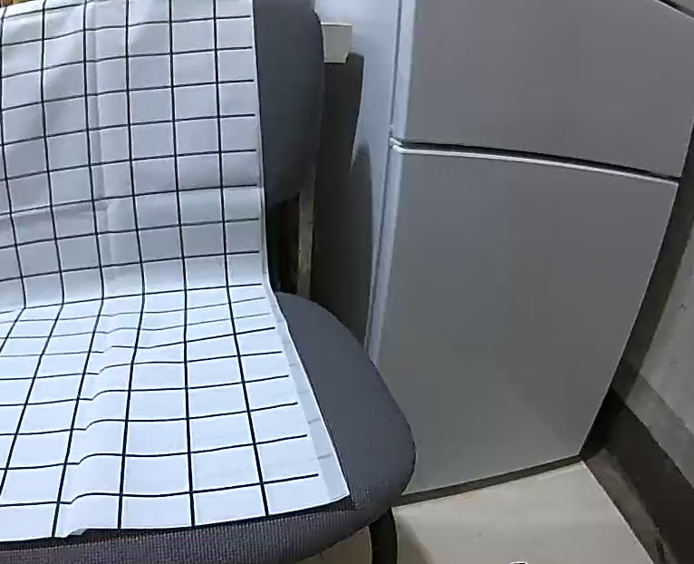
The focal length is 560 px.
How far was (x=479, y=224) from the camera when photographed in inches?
27.44

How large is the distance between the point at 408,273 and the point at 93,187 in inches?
15.02

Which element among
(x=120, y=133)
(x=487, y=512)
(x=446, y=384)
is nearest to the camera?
(x=120, y=133)

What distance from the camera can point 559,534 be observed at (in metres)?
0.889

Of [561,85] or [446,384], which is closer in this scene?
[561,85]

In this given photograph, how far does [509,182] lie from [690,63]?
0.381 metres

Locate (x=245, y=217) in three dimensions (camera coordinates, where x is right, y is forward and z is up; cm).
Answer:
(-10.9, 60.7, 7.3)

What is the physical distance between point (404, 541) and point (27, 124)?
819mm

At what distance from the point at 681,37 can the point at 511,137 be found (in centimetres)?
34.5

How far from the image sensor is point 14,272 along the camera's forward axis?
0.556m

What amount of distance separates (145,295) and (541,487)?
2.674ft

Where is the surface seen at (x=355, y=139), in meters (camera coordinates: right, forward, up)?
(0.015, 0.754, 0.197)

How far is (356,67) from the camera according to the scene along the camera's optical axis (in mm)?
725

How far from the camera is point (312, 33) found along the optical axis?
0.588 meters

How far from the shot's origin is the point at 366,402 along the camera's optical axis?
1.428 feet

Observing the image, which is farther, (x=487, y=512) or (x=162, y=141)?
(x=487, y=512)

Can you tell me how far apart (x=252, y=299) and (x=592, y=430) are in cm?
85.3

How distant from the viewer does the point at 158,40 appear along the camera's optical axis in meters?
0.547

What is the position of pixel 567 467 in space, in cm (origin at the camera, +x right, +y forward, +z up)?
(46.3, 104.8, -35.5)

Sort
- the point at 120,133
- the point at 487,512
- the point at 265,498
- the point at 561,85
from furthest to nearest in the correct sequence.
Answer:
the point at 487,512
the point at 561,85
the point at 120,133
the point at 265,498

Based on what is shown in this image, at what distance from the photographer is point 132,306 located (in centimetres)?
57.3

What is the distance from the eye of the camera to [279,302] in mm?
583
